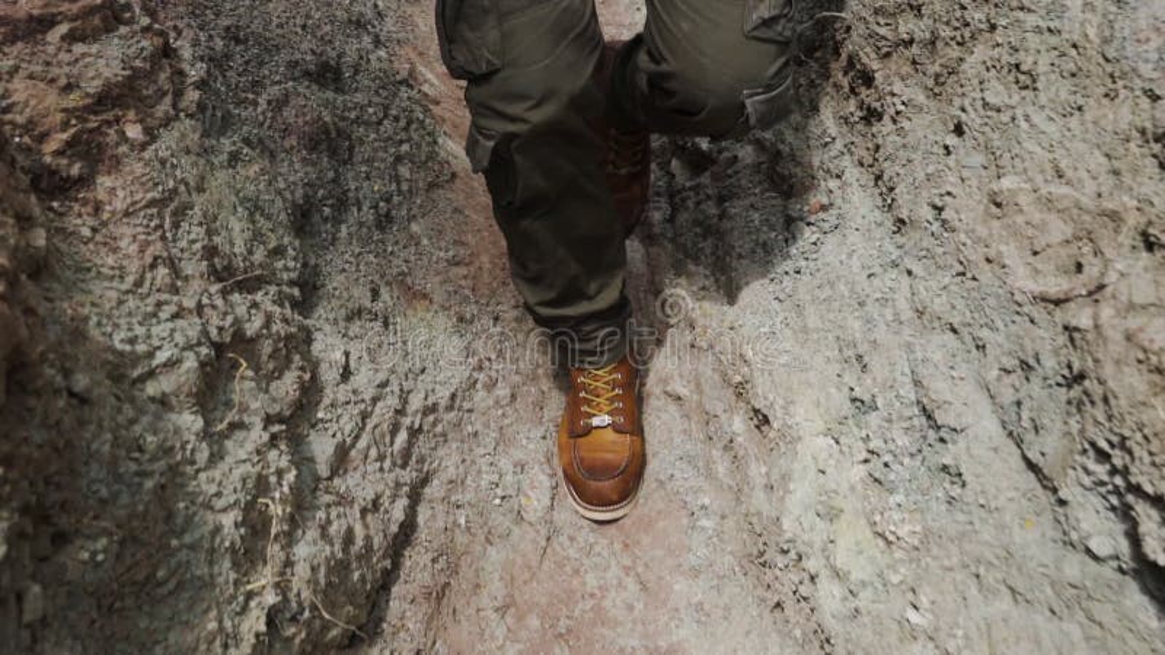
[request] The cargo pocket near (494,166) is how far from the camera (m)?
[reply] 0.966 meters
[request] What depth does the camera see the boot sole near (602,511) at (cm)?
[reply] 108.2 centimeters
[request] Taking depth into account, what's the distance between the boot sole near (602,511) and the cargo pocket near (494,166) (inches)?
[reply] 18.3 inches
